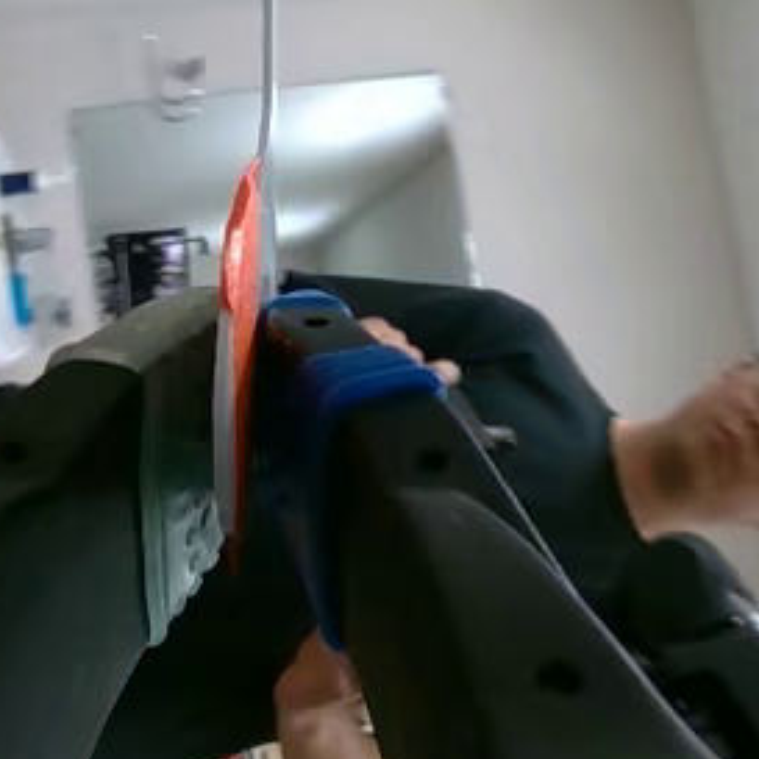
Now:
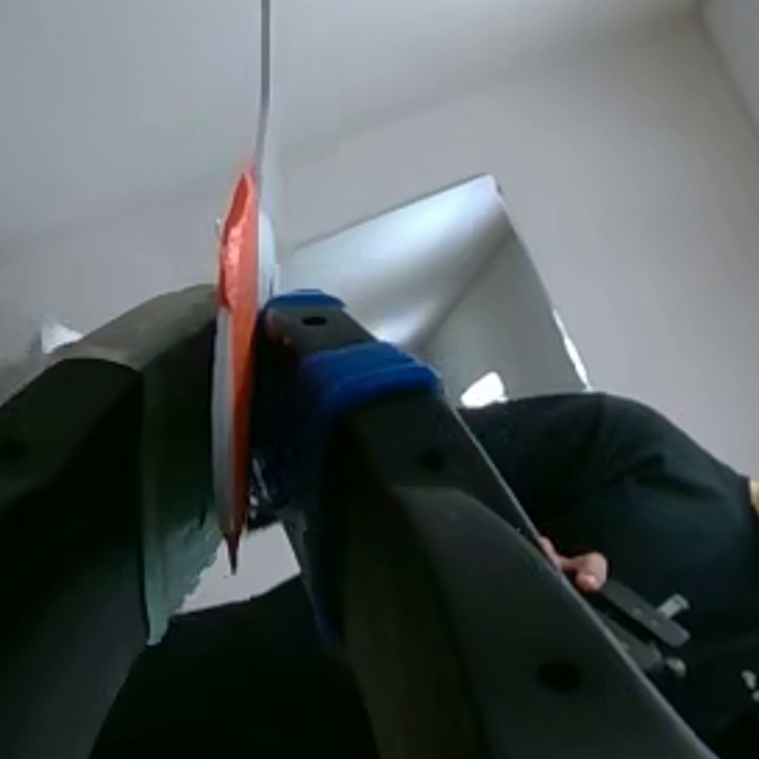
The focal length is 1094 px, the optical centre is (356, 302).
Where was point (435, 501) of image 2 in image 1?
on the gripper
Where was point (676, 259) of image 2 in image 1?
[595, 208]
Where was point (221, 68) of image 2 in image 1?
out of view
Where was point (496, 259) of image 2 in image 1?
[422, 171]
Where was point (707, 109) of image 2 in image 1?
[665, 71]
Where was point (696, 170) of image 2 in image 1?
[638, 128]
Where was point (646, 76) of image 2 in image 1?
[616, 22]
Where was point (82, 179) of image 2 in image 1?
out of view
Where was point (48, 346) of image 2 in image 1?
out of view
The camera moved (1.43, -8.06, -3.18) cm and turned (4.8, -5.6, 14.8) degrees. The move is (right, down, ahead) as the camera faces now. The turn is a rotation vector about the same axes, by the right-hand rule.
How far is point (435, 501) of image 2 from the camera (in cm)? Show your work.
Same point in image 1: it moves with the camera, so can't triangulate
Depth ≈ 8.4 cm
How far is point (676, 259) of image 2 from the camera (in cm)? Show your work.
Same point in image 1: (595, 208)
Lens distortion: small
With the camera's turn undone = (595, 208) rotated by (-4.8, 5.6, -14.8) degrees = (686, 225)
Shift in y = 225 - 259 = -34 px
Pixels from centre = 225 - 302 = -77 px
Depth = (focal length * move down - pixels from centre * move ahead) / shift = (1094 * (-8.06) - (-77) * (-3.18)) / (-34) = (-8817.64 - 244.86) / (-34) = -9062.5 / (-34) = 266.5 cm
